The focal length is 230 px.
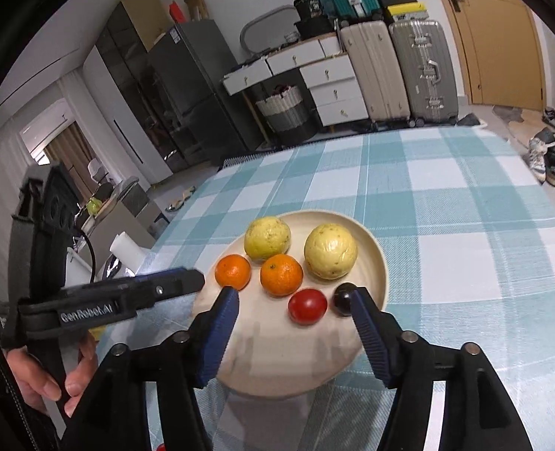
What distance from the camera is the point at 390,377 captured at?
0.186 feet

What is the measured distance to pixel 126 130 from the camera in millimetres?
2443

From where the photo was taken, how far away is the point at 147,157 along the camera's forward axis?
9.008 feet

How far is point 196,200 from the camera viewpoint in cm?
52.7

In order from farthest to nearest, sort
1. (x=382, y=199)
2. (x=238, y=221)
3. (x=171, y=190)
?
1. (x=171, y=190)
2. (x=238, y=221)
3. (x=382, y=199)

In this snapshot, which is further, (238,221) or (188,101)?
(188,101)

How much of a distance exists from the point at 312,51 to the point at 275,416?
1.794 metres

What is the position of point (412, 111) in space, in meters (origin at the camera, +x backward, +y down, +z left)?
(-1.299, -0.851, -0.957)

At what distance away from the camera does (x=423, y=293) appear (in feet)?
0.523

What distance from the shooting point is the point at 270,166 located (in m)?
0.473

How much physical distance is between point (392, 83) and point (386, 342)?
1.732 m

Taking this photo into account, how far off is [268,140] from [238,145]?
0.290 m

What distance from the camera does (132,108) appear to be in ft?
7.269

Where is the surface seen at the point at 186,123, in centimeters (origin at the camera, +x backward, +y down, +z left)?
(-208.8, -106.6, 96.5)

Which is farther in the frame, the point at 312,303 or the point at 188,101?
the point at 188,101

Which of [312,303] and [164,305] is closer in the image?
[312,303]

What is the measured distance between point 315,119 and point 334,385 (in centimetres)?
197.4

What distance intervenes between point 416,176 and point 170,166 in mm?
3133

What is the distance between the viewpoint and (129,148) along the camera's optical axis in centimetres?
268.8

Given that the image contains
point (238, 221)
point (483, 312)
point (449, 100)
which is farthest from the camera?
point (449, 100)

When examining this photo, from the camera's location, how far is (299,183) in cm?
37.4

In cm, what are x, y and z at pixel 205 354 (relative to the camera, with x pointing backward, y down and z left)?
(-7.1, 4.6, 2.7)

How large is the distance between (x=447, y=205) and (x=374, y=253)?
120 millimetres
